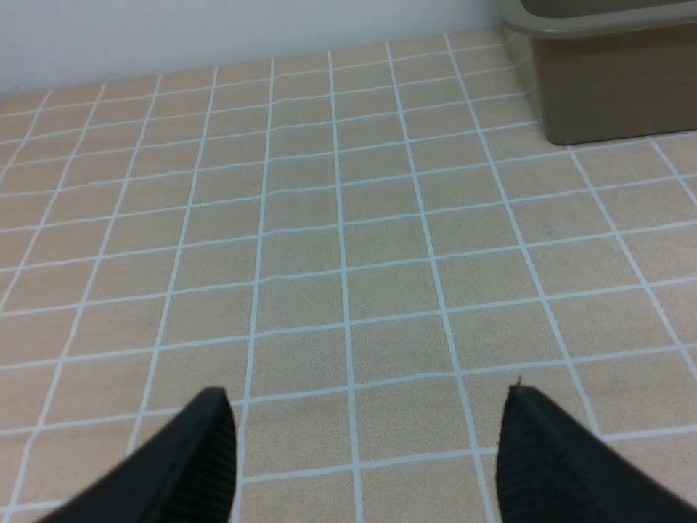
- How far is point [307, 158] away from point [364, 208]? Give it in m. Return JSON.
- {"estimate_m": 0.069}
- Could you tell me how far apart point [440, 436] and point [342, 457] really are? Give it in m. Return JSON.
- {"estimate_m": 0.042}
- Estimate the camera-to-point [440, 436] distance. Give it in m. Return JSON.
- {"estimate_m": 0.274}
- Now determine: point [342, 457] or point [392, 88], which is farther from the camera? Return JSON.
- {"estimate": "point [392, 88]"}
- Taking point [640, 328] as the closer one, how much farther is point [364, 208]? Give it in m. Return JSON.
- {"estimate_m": 0.093}
